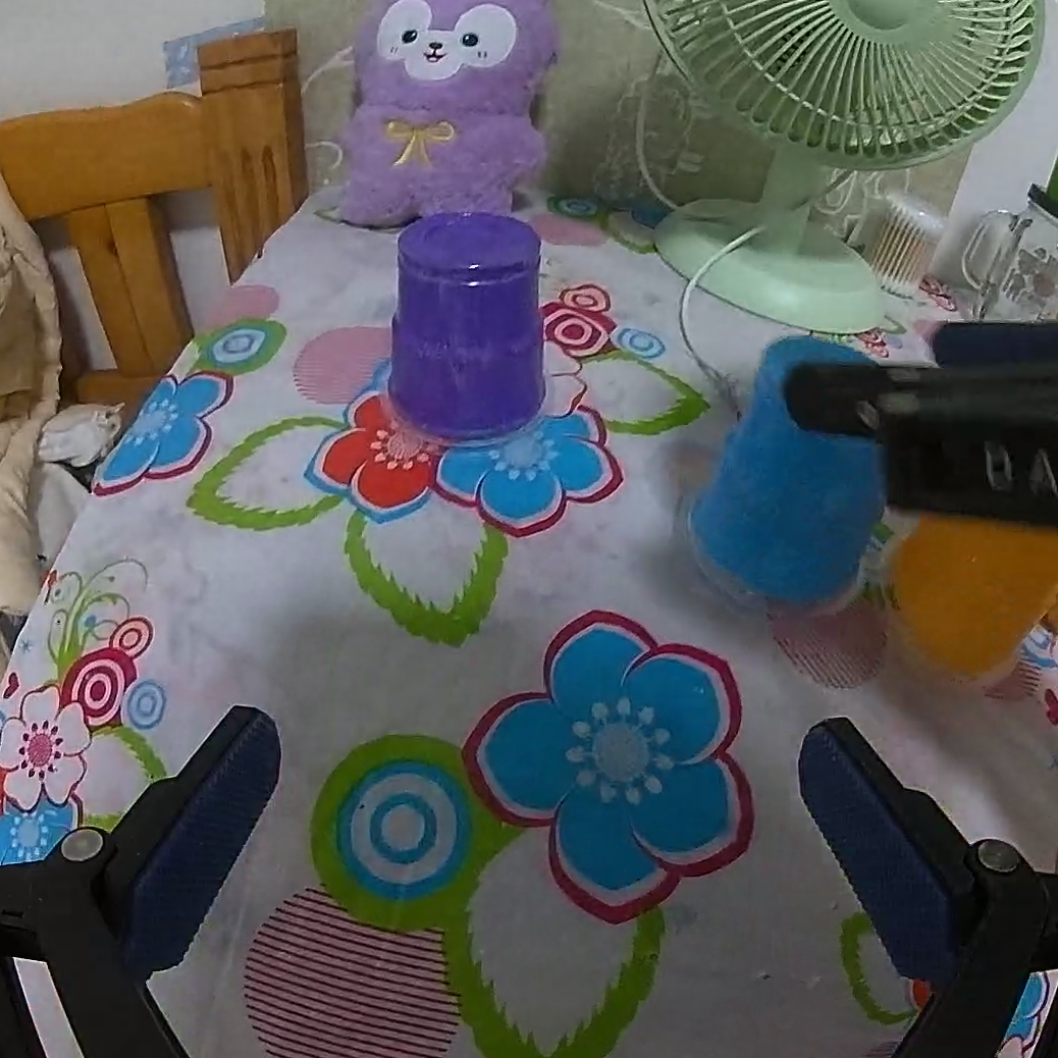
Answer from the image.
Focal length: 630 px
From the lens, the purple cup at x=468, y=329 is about 8.5 inches away.
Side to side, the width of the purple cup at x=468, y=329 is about 2.3 inches.
